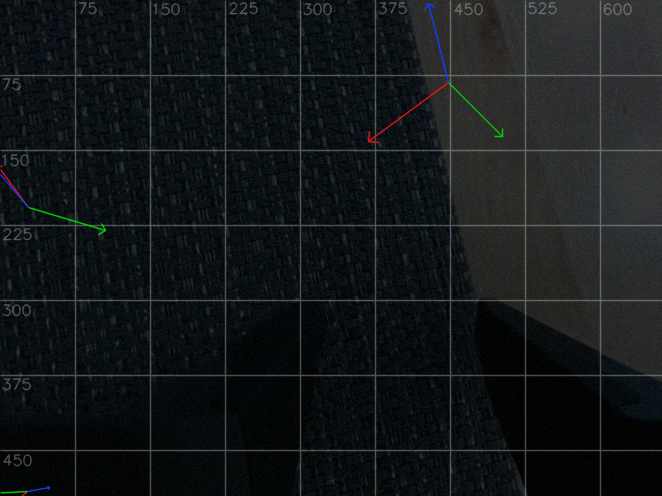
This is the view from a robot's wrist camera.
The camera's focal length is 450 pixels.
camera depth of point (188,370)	11 cm
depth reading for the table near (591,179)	13 cm
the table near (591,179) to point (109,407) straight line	14 cm
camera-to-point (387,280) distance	12 cm
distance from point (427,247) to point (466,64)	6 cm
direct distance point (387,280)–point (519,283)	4 cm
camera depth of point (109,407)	11 cm
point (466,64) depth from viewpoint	13 cm
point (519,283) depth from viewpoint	12 cm
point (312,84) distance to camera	13 cm
